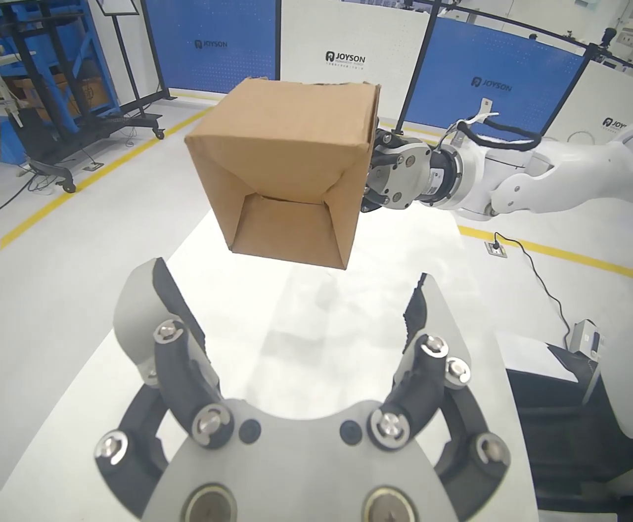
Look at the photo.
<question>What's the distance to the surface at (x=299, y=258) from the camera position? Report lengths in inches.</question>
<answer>6.0 inches, roughly.</answer>
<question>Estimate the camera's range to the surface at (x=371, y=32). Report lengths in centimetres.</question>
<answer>Looks like 207.8 centimetres.</answer>
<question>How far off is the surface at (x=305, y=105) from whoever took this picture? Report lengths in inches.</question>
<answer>4.4 inches or so.</answer>
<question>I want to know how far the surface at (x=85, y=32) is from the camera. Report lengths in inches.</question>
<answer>71.7 inches from the camera.</answer>
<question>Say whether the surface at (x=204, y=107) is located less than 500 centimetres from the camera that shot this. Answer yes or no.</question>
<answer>Yes</answer>
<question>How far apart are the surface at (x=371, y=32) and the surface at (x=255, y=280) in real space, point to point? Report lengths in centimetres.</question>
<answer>It comes to 285.0 centimetres.</answer>
